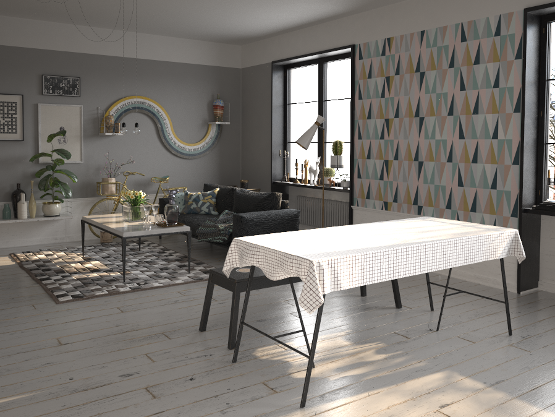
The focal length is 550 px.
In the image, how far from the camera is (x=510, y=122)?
16.7 feet

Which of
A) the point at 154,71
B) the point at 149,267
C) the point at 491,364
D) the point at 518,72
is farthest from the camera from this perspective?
the point at 154,71

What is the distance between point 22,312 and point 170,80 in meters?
4.71

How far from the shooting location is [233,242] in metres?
3.47

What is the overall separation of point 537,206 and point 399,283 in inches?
58.1

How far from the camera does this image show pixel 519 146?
16.5 feet

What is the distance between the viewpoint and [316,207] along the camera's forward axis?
7.92m

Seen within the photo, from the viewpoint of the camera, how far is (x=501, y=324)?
14.0ft

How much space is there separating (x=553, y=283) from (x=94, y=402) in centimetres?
419

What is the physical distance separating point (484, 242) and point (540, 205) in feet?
5.30

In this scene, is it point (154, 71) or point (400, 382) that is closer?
point (400, 382)

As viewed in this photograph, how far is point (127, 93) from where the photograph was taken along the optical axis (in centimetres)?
794

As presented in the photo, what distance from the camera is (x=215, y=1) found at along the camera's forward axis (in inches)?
241

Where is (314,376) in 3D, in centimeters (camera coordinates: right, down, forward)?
(22, 99, 334)

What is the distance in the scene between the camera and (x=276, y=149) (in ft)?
27.4

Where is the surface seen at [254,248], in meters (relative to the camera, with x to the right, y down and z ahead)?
(-0.14, 0.23, 3.27)

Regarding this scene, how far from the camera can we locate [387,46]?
627cm

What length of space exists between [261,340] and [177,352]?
0.60m

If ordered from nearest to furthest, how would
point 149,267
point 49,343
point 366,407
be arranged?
point 366,407, point 49,343, point 149,267

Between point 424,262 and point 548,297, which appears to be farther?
point 548,297

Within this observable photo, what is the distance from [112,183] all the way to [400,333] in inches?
197

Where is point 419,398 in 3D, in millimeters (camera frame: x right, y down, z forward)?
(776, 1031, 3068)

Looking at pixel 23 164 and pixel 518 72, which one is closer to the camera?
pixel 518 72
